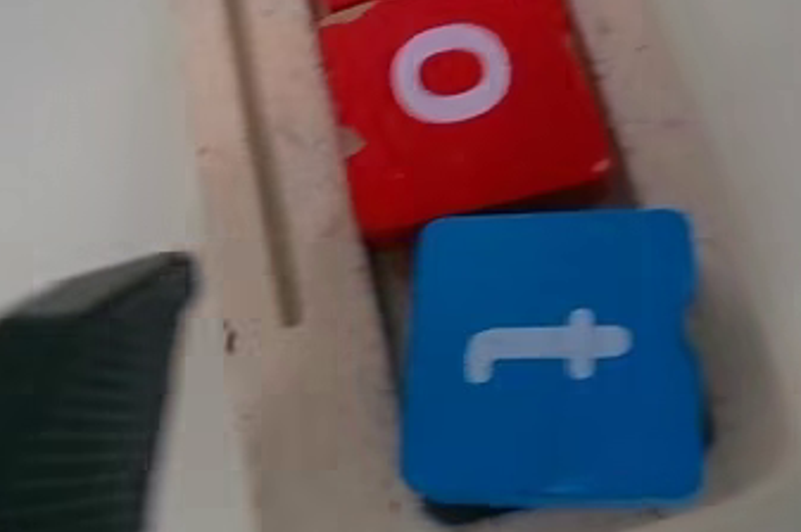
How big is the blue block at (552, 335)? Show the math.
Physical span ≈ 3.1 cm
Opposite edges: (552, 214), (552, 504)
Span in the image = 504 - 214 = 290 px
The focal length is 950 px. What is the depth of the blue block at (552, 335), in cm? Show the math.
Depth = focal length · physical span / span in the image = 950 · 3.1 / 290 = 10.2 cm
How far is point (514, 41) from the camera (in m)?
0.117
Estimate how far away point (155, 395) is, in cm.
9.3
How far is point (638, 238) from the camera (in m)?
0.103
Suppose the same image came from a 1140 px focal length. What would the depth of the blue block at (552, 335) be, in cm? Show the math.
Depth = focal length · physical span / span in the image = 1140 · 3.1 / 290 = 12.2 cm
